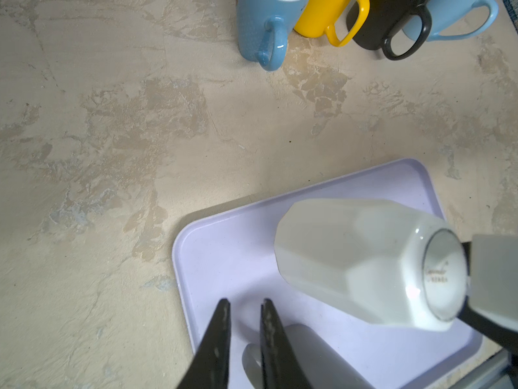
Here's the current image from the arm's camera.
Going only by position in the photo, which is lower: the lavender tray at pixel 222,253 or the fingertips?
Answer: The fingertips
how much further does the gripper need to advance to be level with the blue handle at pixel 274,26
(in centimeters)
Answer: 20.6
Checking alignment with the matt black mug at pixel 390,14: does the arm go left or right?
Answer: right
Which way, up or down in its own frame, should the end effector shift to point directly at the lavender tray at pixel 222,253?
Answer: down
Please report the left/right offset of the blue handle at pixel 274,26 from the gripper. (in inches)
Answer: right 1.0
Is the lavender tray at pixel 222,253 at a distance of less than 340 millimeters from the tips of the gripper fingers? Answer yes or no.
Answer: Yes
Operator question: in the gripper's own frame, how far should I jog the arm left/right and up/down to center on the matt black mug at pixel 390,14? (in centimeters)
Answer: right 19.7 / up 15.4
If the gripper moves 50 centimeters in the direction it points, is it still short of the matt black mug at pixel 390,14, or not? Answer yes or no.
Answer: No
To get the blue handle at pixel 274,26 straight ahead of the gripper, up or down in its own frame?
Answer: up
